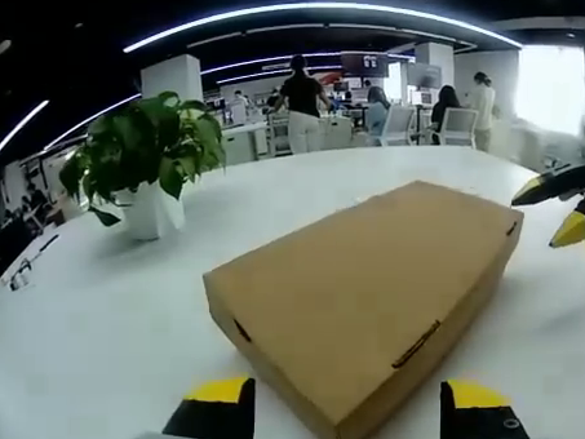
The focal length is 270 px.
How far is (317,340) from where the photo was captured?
0.416ft

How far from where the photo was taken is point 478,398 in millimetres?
68

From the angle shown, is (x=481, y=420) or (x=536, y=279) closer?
(x=481, y=420)

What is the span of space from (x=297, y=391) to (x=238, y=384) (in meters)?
0.030

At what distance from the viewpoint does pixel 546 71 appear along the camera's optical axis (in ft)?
8.451

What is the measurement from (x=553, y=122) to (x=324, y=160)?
15.078 ft

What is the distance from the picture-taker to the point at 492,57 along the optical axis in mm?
3703

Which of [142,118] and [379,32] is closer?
[142,118]

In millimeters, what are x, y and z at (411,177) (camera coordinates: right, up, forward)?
(301, 116, 651)

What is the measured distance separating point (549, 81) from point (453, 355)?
17.457ft

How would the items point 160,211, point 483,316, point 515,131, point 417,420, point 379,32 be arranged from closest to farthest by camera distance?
1. point 417,420
2. point 483,316
3. point 160,211
4. point 515,131
5. point 379,32

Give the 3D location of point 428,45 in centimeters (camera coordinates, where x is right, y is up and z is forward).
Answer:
(259.9, 389.8, 446.1)

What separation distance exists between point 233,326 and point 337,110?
5237mm

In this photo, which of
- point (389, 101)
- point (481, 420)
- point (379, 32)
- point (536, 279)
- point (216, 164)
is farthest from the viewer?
point (379, 32)

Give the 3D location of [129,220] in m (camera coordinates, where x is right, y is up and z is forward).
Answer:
(-0.356, 0.012, 0.515)

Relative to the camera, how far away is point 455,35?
385.8cm

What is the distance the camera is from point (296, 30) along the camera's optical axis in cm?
449.2

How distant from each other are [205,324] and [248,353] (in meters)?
0.141

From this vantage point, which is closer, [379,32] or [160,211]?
[160,211]

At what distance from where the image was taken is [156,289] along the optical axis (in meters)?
0.365

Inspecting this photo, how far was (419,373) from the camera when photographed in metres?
0.136

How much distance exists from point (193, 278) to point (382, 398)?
0.328 m

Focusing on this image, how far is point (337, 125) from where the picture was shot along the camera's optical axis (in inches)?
115.49
